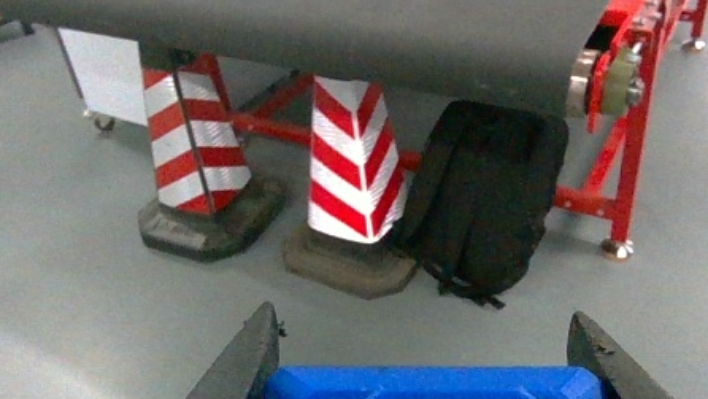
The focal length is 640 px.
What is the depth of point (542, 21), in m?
0.858
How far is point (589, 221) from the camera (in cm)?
172.0
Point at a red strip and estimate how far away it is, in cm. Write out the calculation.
Pixel: (323, 151)
Edge pixels: (311, 143), (361, 180)
Apparent size = sqrt((361 - 311)^2 + (180 - 143)^2) = 62 px
Physical size: about 14.8 cm
Distance from the camera = focal length * physical size / apparent size = 640 * 14.8 / 62 = 152.8 cm
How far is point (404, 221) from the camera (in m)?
1.567
